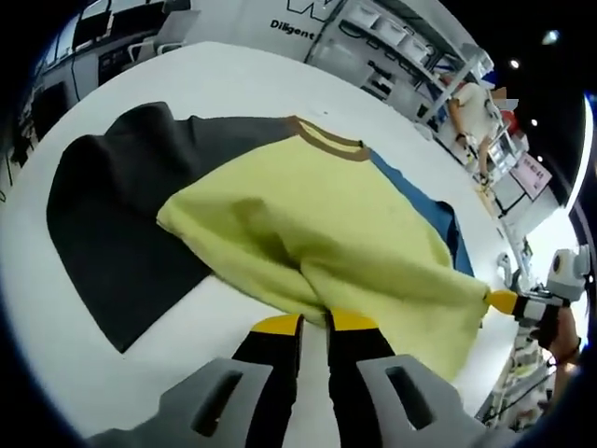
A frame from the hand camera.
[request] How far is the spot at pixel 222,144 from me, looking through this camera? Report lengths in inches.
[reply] Somewhere near 7 in.
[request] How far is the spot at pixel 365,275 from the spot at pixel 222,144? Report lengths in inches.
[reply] I'd say 7 in.
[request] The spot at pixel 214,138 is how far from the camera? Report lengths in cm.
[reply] The spot at pixel 214,138 sits about 17 cm away.
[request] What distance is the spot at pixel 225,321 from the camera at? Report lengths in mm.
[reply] About 101 mm.
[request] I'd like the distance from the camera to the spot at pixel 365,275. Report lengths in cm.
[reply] Approximately 13 cm.
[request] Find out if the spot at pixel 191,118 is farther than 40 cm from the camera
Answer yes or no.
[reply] No.
